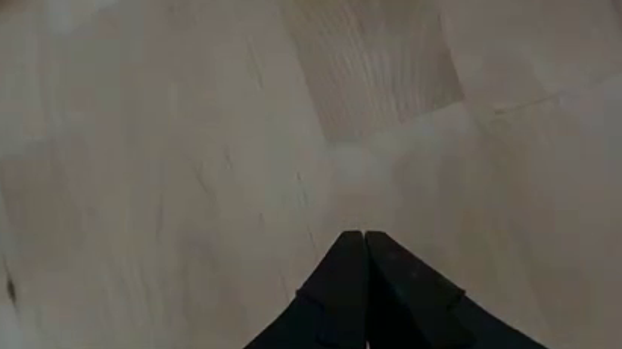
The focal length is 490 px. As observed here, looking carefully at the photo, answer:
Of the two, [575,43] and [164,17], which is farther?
[164,17]

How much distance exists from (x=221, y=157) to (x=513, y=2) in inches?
3.94

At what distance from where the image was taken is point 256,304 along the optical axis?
0.160 meters

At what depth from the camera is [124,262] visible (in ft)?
0.574

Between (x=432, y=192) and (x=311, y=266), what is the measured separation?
44mm

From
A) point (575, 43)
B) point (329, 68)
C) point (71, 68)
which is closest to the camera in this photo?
point (575, 43)

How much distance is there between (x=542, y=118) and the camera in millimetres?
134

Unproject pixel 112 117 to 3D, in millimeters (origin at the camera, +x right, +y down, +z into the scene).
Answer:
(-71, -21, 176)

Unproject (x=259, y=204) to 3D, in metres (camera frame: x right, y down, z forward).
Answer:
(-0.017, 0.010, 0.160)

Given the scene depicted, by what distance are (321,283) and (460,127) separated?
0.266 ft

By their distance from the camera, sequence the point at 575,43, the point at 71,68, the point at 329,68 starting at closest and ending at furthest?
the point at 575,43, the point at 329,68, the point at 71,68

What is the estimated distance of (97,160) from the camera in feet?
0.585

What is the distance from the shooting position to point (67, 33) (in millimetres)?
182

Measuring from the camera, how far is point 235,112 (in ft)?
0.531

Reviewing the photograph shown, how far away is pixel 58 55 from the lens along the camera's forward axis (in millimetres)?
183

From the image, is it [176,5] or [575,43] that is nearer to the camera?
[575,43]

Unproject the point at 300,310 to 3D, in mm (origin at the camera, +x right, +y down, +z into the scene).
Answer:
(-1, 19, 69)

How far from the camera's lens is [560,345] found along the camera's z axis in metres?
0.134

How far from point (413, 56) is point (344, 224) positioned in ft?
0.179

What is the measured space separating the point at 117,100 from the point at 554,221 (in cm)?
14.7

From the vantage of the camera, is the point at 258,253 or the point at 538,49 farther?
the point at 258,253

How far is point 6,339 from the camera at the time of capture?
7.53 inches

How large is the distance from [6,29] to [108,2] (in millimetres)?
48
